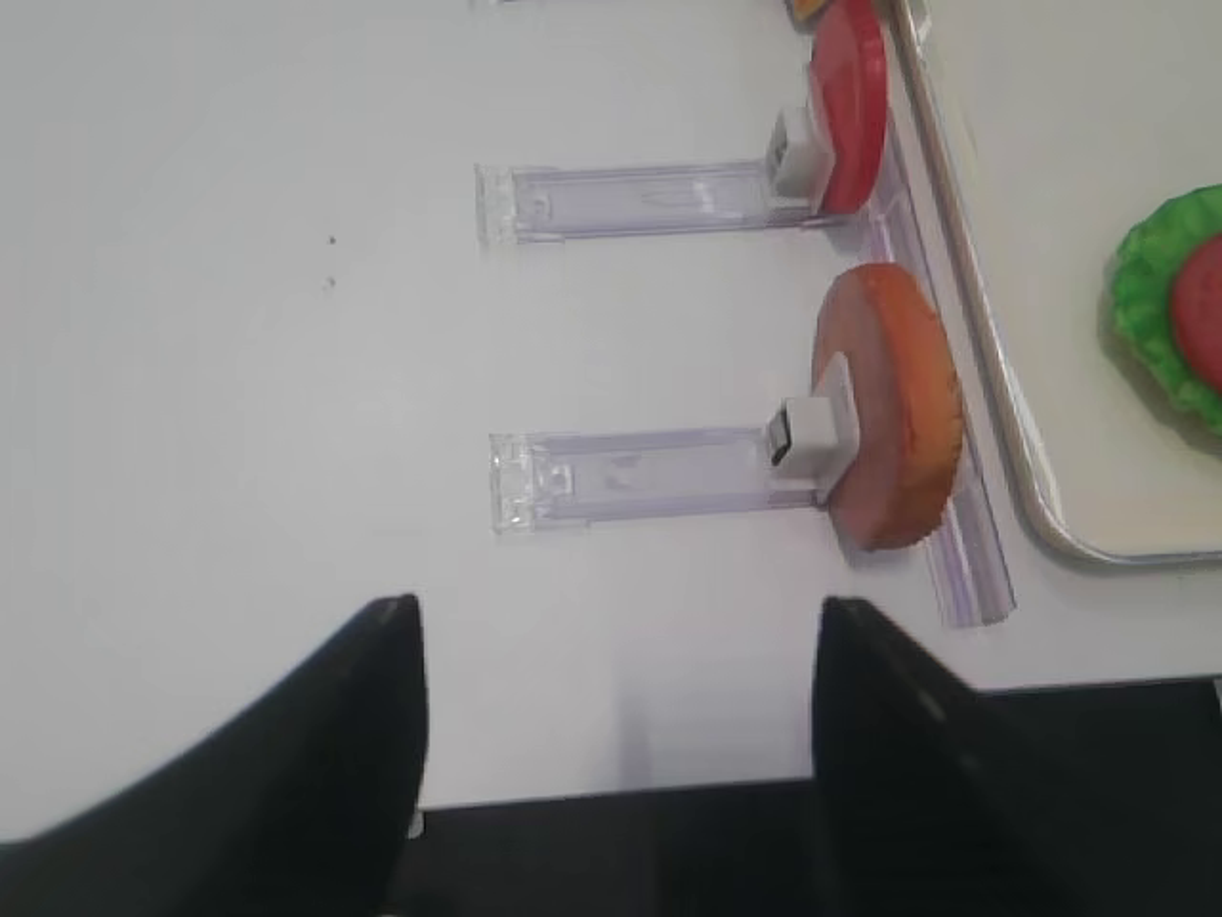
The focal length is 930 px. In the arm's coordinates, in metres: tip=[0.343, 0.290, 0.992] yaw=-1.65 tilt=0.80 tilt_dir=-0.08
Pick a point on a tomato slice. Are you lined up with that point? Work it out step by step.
Tomato slice: pixel (850, 106)
Spot straight below the gripper: (614, 765)
Error right in the image ≈ 0.091 m
Error up in the image ≈ 0.228 m
Image right, in the arm's axes = (cos(yaw), sin(yaw)) = (cos(-1.65), sin(-1.65)) = (-0.079, -0.997)
Image up, in the arm's axes = (-sin(yaw), cos(yaw)) = (0.997, -0.079)
Move = error right × image right + error up × image up = 0.091 × (-0.079, -0.997) + 0.228 × (0.997, -0.079) = (0.220, -0.109) m
Target = tip + move = (0.343, 0.290) + (0.220, -0.109) = (0.563, 0.181) m
Distance to move = √(0.220² + (-0.109)²) = 0.246 m
Lined up (within 0.02 m)? 0.246 ≥ 0.02, so no
